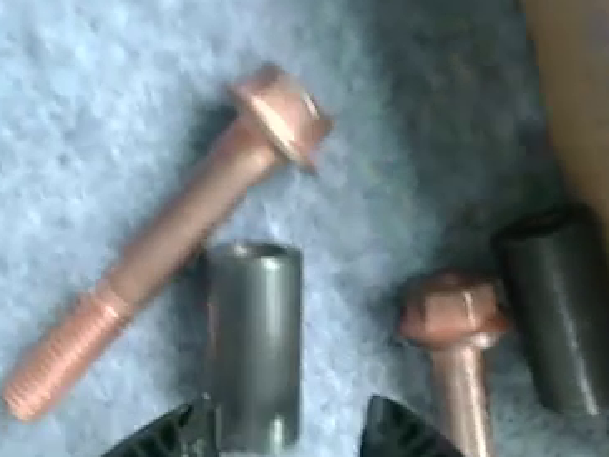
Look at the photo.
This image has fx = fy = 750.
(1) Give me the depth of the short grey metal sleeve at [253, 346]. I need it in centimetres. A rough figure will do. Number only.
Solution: 12
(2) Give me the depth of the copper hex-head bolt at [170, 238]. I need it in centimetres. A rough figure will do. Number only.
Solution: 13
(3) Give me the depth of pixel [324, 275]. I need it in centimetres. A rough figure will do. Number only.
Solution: 14
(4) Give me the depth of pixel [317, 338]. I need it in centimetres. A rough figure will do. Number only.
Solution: 14
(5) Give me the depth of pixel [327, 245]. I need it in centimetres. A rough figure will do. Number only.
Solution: 14
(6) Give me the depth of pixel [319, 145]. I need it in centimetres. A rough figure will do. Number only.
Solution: 13
